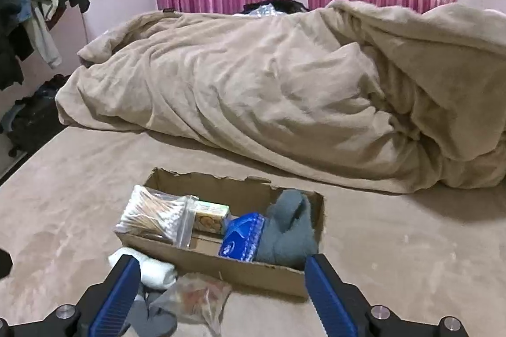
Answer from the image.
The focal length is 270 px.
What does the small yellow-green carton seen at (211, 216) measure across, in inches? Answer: 1.7 inches
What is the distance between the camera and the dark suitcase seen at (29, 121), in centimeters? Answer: 116.7 centimeters
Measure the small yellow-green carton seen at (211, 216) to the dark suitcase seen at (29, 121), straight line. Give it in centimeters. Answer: 137.1 centimeters
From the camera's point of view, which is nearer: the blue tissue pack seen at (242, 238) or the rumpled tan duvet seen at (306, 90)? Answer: the blue tissue pack
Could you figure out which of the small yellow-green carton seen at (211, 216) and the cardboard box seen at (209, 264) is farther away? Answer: the small yellow-green carton
